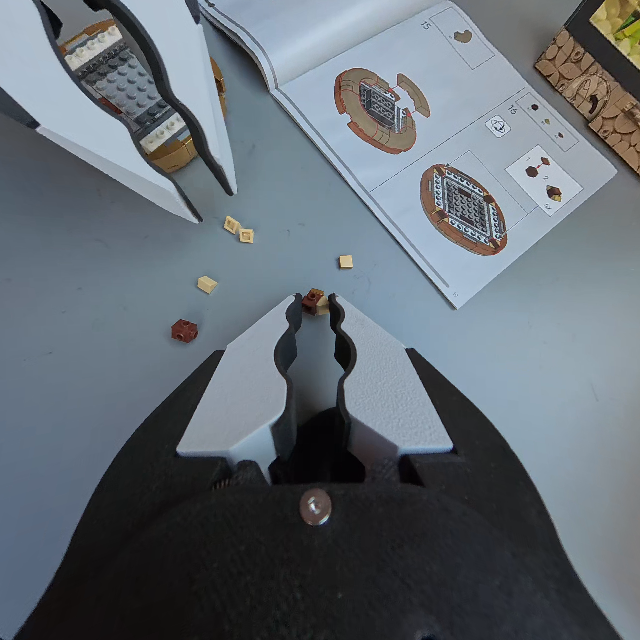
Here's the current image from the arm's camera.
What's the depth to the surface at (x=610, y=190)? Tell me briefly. The camera is 19.9 centimeters from the surface at (x=610, y=190).
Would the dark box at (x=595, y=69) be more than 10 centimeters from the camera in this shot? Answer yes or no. Yes
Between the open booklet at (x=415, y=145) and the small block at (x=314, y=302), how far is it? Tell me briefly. I'd say 14.2 centimeters.
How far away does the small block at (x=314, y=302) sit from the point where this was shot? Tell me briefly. That's 14.7 centimeters.
